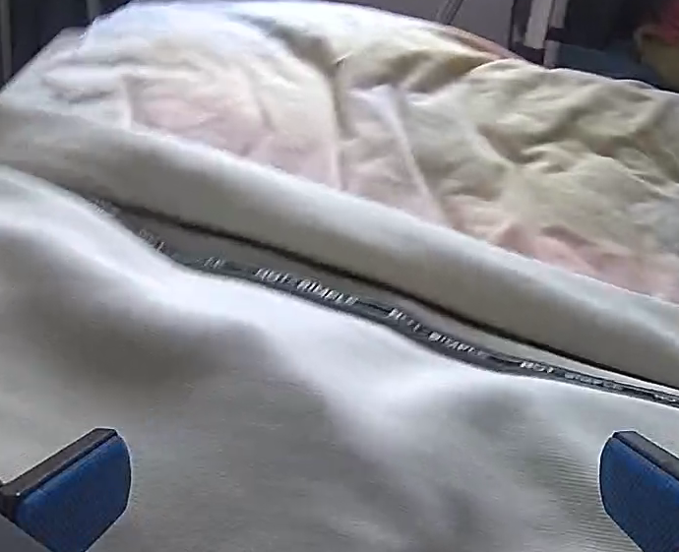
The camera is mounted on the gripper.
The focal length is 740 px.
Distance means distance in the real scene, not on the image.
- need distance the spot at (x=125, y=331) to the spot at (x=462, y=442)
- 4.4 in
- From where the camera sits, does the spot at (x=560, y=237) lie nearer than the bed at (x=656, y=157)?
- yes
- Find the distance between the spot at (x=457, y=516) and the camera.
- 8.0 in
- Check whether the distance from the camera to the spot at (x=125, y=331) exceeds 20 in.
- no
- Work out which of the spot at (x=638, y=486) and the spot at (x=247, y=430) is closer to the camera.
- the spot at (x=638, y=486)
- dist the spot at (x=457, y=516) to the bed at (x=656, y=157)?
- 15.6 in
